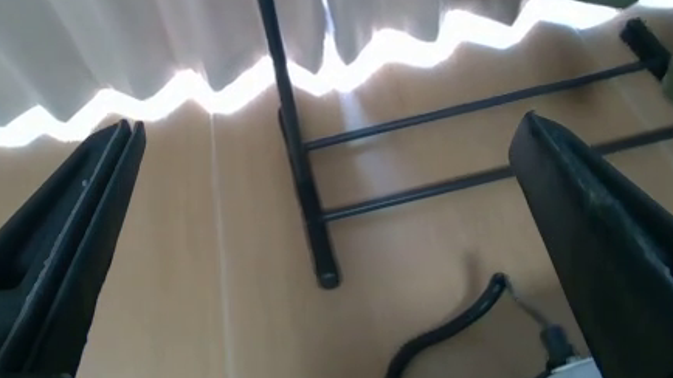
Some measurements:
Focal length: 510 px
Input: how far is it the spot at pixel column 399, row 155 to the spot at pixel column 625, row 11
Answer in cm. Round it.
Output: 61
Input: How much distance lies between the spot at pixel column 483, row 87 and the spot at pixel column 509, row 50, point to point? Answer in cm. Round it.
Output: 12
Input: distance camera the spot at pixel column 509, row 50
Answer in cm. Round it.
Output: 110
Input: What's the camera's distance to the spot at pixel column 286, row 363? Answer in cm. Round it.
Output: 82
Input: Tell me how far it is between the spot at pixel column 286, row 363 and the spot at pixel column 258, row 166. Answer in cm. Round it.
Output: 39
